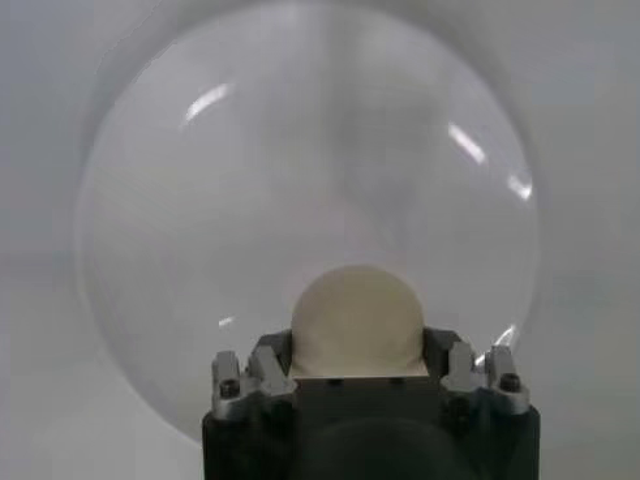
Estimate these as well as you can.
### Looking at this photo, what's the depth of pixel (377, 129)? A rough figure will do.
around 32 cm

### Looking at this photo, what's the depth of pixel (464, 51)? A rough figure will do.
around 33 cm

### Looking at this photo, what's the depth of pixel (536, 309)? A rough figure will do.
around 33 cm

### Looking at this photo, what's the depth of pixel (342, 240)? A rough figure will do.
around 32 cm

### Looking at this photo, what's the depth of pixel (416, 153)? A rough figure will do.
around 32 cm

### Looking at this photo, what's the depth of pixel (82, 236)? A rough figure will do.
around 29 cm

